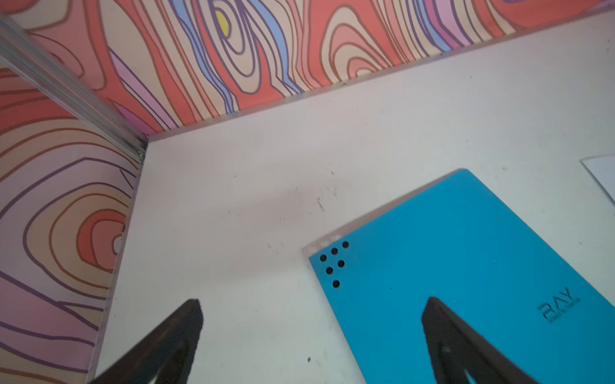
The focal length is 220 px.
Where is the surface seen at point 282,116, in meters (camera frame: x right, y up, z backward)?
(-0.046, 0.130, -0.407)

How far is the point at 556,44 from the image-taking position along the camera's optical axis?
1.185 ft

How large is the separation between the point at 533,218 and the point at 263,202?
33.6 cm

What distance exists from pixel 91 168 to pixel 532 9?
0.816 m

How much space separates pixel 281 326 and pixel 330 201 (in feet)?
0.511

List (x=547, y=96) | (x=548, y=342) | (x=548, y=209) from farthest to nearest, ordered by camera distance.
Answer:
1. (x=547, y=96)
2. (x=548, y=209)
3. (x=548, y=342)

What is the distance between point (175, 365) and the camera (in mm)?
82

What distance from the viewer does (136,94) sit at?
401 millimetres

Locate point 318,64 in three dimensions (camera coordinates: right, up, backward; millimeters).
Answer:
(21, 222, -409)

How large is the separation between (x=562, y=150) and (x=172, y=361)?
1.443 ft

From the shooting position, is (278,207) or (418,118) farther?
(418,118)

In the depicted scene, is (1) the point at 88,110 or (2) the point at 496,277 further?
(1) the point at 88,110

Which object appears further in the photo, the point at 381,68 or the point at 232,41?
the point at 381,68

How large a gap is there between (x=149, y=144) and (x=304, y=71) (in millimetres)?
331

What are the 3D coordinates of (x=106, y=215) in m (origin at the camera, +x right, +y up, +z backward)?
(-0.352, -0.038, -0.392)

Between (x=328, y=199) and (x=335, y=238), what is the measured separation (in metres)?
0.053

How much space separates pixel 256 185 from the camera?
348 mm

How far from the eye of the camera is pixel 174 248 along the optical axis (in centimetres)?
32.7

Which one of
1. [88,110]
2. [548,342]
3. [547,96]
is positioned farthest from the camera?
[88,110]

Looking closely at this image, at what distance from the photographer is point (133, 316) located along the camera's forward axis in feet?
0.967

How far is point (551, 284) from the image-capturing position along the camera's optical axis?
0.224m

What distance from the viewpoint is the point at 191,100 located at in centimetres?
42.9

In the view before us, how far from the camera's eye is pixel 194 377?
0.823 ft
